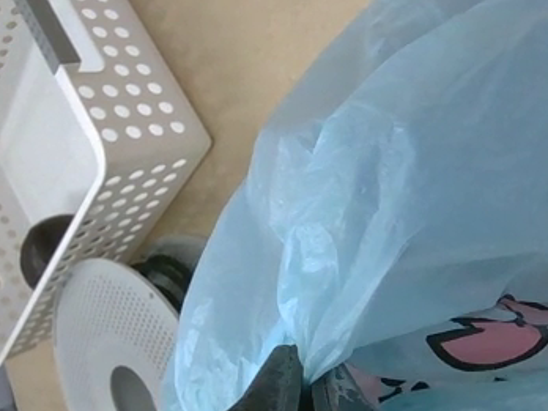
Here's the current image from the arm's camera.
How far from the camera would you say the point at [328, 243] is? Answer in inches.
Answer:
5.2 inches
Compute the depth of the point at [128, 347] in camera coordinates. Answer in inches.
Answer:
16.9 inches
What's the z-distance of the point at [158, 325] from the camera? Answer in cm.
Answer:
39.7 centimeters
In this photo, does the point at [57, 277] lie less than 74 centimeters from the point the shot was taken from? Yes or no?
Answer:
yes
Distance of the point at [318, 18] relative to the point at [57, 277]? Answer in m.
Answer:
0.253 meters
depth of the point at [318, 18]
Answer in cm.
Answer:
34.9 centimeters
